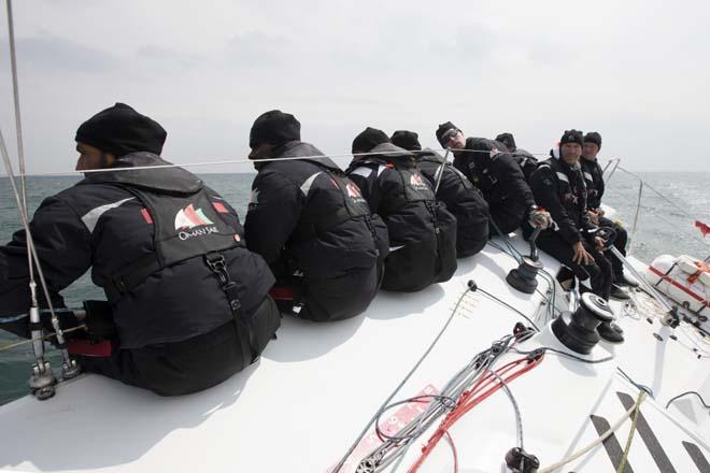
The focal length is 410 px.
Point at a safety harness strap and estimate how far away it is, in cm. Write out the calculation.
Location: (233, 305)
Edge pixels: (213, 252), (255, 360)
Span in the image = √((255 − 213)² + (360 − 252)²) = 116 px
Actual span ≈ 30.0 cm
Distance from the camera = focal length × actual span / span in the image = 410 × 30.0 / 116 = 106.0 cm
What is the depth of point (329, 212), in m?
1.390
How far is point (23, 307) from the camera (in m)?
0.960
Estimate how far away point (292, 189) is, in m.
1.336
